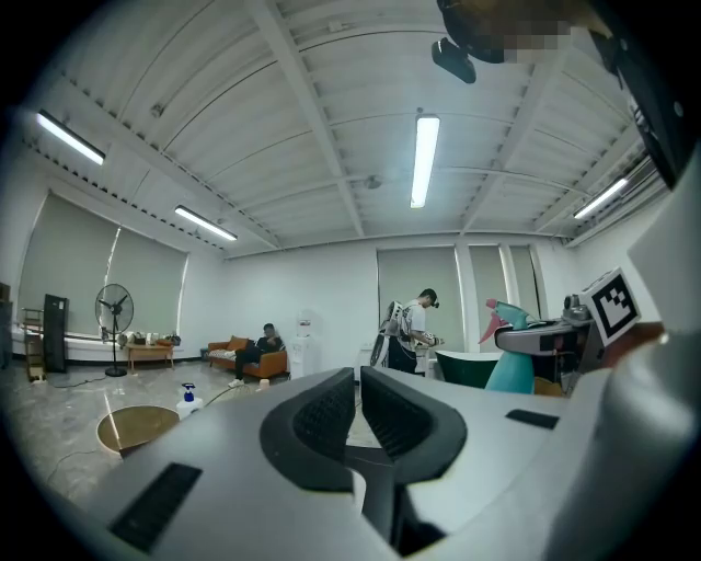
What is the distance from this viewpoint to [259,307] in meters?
3.289

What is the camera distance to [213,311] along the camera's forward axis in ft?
11.073

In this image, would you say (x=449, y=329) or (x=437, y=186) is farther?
(x=449, y=329)

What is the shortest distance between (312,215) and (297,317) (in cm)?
189.5

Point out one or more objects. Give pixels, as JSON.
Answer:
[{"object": "bottle", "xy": [510, 354]}]

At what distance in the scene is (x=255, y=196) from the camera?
205.0cm

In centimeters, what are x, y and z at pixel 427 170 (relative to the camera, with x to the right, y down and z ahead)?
(71.6, -106.5, 131.8)

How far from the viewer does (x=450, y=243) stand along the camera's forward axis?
282.2cm

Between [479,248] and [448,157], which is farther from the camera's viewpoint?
[479,248]

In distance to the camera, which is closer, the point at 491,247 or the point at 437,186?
the point at 437,186

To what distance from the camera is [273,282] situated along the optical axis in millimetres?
3344

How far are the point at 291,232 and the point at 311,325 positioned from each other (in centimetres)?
187.0

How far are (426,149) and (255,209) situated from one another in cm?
250.9

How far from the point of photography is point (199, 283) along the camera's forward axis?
10.225ft

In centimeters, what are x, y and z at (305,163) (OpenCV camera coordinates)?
(-53.5, -134.4, 160.4)

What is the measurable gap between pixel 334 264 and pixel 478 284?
2.723m

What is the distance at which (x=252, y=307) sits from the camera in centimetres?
332.7

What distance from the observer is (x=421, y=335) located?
176.3cm
